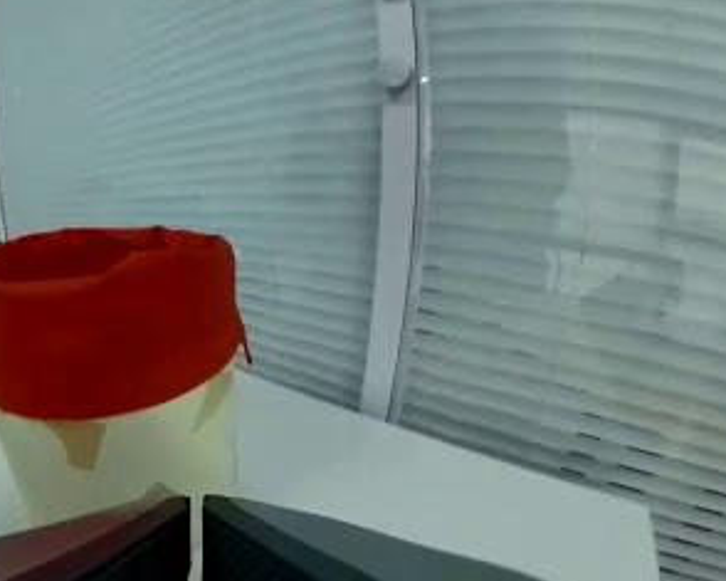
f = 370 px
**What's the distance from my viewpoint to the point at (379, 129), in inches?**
14.8 inches

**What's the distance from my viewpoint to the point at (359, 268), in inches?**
16.5 inches

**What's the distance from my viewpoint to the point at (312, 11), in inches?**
14.1 inches

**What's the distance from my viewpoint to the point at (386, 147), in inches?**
14.0 inches

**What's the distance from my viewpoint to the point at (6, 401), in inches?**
4.4 inches

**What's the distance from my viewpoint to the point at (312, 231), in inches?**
16.9 inches

